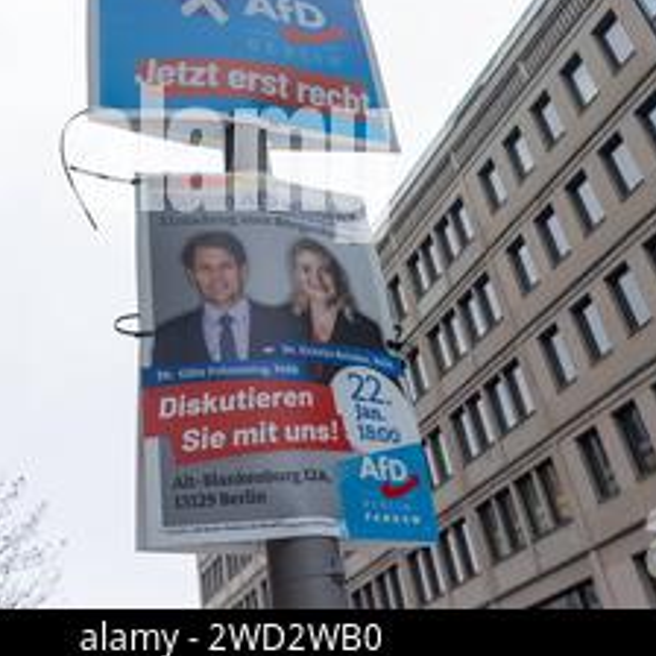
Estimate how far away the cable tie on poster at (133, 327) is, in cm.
402.7
